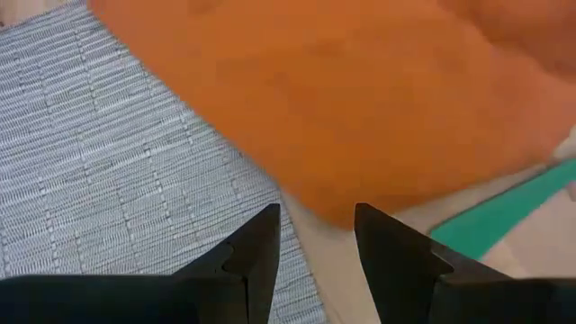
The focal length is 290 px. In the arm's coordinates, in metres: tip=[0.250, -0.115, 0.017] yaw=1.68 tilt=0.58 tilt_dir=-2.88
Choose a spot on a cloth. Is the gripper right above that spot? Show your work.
Cloth: at (130, 188)
Going straight down, the gripper lands at: (318, 216)
Offset right in the image ≈ -0.091 m
Offset up in the image ≈ 0.013 m
Image right, in the arm's axes = (cos(yaw), sin(yaw)) = (cos(1.68), sin(1.68)) = (-0.109, 0.994)
Image up, in the arm's axes = (-sin(yaw), cos(yaw)) = (-0.994, -0.109)
Move = offset right * image right + offset up * image up = -0.091 * (-0.109, 0.994) + 0.013 * (-0.994, -0.109) = (-0.003, -0.092) m
Goal = tip + move = (0.250, -0.115) + (-0.003, -0.092) = (0.247, -0.207) m
Distance to move = sqrt((-0.003)^2 + (-0.092)^2) = 0.092 m
Lined up (within 0.02 m)? 0.092 >= 0.02, so no
